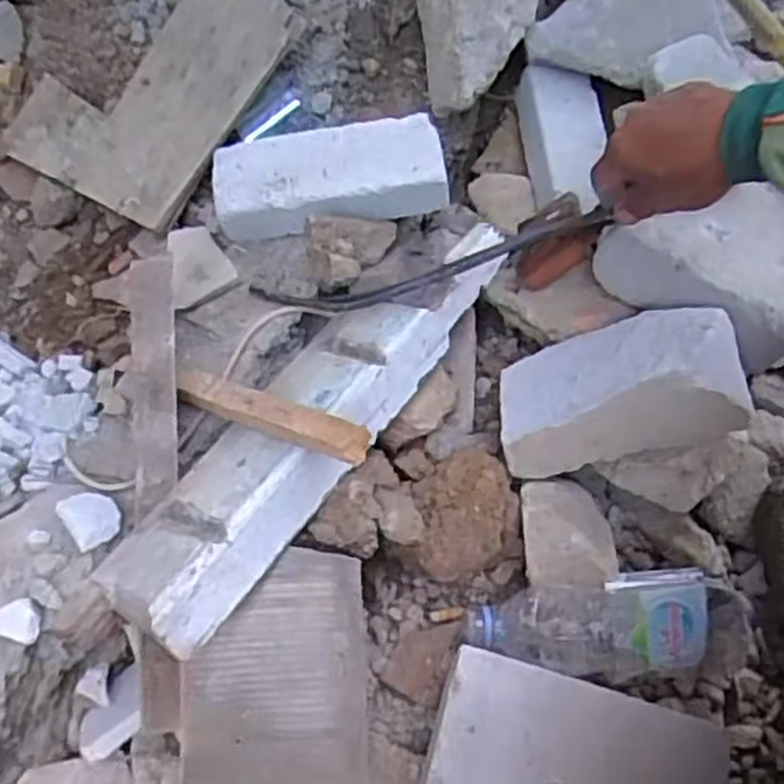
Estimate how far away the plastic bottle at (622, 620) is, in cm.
63.5
